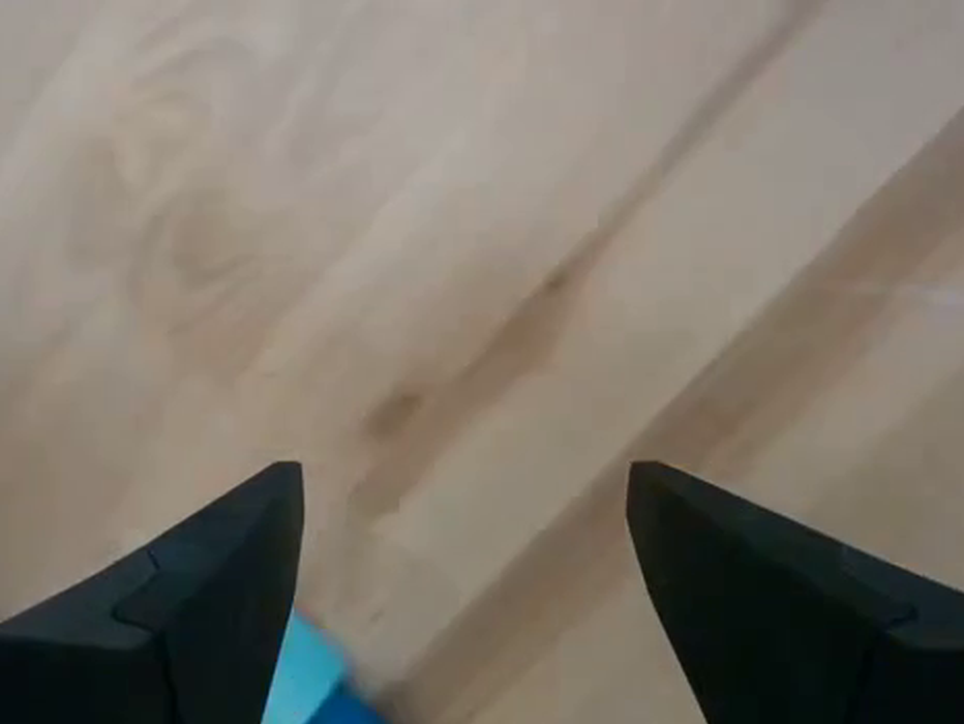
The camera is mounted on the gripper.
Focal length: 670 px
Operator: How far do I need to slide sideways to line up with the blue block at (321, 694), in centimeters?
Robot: Left by 3.3 cm.
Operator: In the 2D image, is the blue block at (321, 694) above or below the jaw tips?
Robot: Below.
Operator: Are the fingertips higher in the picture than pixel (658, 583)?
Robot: Yes.
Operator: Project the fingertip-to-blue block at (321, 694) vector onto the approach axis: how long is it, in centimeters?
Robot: 5.4 cm.
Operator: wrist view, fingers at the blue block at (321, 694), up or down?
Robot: Down.
